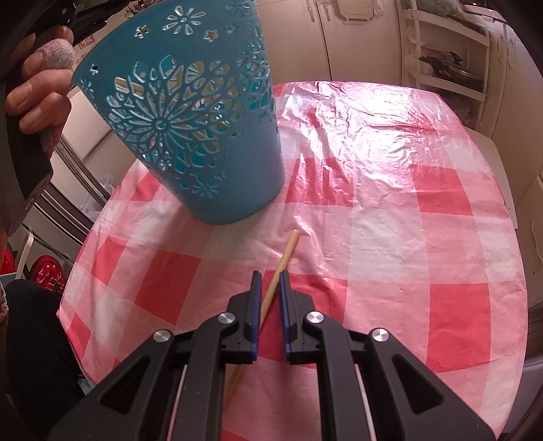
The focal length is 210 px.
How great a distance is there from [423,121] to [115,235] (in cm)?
40.9

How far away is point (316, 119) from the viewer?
228mm

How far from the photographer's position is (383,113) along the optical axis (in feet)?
0.684

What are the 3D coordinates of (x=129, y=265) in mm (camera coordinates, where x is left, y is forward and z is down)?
(143, 173, 39)

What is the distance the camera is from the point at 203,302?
0.442 feet

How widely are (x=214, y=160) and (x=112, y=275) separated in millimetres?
173

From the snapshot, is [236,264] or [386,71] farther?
[386,71]

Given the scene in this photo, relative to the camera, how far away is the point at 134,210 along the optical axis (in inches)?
8.80

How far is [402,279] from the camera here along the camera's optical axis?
109mm

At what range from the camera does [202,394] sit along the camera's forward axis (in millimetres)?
41

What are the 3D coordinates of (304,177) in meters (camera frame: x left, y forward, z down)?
(-0.029, 0.178, -0.043)

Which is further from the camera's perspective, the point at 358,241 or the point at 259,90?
the point at 358,241

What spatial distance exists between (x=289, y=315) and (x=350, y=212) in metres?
0.095

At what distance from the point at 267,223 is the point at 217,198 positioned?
0.043 meters

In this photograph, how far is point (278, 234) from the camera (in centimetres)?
15.2

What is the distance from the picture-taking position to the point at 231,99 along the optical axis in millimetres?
93

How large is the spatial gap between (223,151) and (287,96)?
9.67 inches

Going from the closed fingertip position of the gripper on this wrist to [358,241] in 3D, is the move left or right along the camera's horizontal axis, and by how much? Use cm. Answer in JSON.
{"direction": "right", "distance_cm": 5.8}

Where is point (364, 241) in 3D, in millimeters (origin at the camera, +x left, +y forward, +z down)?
(-63, 131, 10)

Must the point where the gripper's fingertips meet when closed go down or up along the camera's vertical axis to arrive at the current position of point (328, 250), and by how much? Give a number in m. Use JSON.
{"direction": "up", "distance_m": 0.021}

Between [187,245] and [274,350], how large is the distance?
0.366 feet

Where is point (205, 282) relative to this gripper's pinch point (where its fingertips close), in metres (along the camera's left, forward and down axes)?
(0.049, 0.015, 0.004)

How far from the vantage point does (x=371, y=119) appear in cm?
20.6

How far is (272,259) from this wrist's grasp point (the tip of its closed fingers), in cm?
1.9

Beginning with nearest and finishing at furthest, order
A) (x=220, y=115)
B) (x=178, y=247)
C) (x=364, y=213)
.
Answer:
1. (x=220, y=115)
2. (x=364, y=213)
3. (x=178, y=247)

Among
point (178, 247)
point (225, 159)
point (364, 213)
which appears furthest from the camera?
point (178, 247)

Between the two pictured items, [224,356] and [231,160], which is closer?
[224,356]
